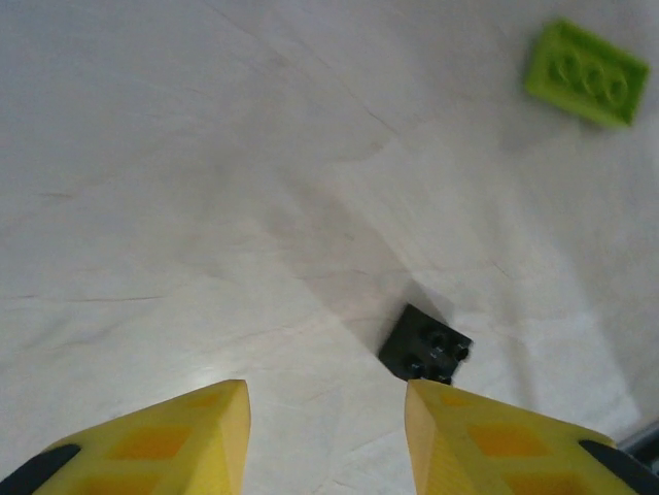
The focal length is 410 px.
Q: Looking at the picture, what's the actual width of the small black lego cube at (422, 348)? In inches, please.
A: It's about 1.4 inches across.
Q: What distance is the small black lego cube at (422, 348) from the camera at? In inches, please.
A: The camera is 7.2 inches from the small black lego cube at (422, 348).
